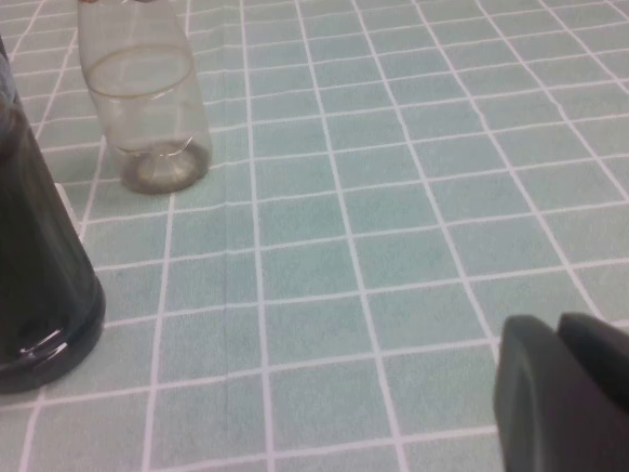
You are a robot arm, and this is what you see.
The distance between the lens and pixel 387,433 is 10.1 inches.
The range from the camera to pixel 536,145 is 15.6 inches.
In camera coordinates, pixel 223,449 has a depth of 10.1 inches.
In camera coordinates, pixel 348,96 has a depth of 17.9 inches.
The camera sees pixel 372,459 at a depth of 9.8 inches.
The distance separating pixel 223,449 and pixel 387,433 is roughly 2.5 inches.
